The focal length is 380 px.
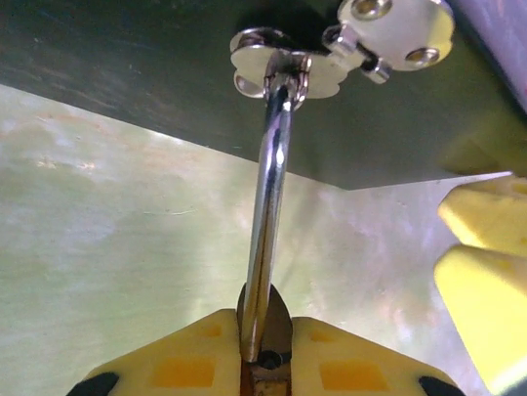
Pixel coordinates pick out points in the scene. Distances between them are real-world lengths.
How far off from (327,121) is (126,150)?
0.182 feet

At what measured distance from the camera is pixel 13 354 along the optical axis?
3.27 inches

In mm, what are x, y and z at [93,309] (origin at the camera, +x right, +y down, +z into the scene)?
(-43, 28, 96)

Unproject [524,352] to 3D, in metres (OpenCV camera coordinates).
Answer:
(0.069, 0.041, 0.101)

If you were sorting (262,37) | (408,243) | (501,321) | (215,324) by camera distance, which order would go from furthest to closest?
(408,243) > (501,321) > (215,324) > (262,37)

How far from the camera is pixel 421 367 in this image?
6.6cm

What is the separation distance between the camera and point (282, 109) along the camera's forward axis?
0.066m

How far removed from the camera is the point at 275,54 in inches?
2.52

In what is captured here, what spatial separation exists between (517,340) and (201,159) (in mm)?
104

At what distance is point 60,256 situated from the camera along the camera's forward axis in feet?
0.300

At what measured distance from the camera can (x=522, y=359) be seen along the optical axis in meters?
0.102

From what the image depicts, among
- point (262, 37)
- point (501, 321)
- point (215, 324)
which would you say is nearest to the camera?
point (262, 37)

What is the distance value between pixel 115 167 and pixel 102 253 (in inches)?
0.92

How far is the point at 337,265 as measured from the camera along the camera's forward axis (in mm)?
175

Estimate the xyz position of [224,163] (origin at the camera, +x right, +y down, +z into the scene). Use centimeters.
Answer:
(-1.3, -1.2, 13.2)

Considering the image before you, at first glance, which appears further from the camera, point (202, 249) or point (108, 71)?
point (202, 249)

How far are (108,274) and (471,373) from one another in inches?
11.58

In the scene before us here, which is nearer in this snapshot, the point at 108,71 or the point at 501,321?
the point at 108,71

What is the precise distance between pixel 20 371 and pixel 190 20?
0.269ft

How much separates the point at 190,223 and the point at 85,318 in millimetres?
39

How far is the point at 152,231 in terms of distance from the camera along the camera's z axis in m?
0.110

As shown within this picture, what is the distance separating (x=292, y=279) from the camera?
151 millimetres
